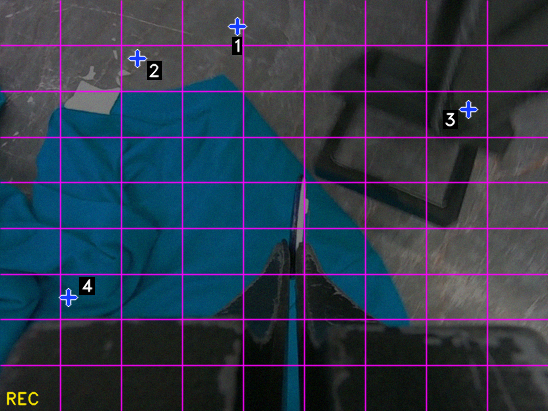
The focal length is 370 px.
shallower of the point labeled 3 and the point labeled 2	the point labeled 3
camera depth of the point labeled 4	21.1 centimetres
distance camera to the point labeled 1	25.9 centimetres
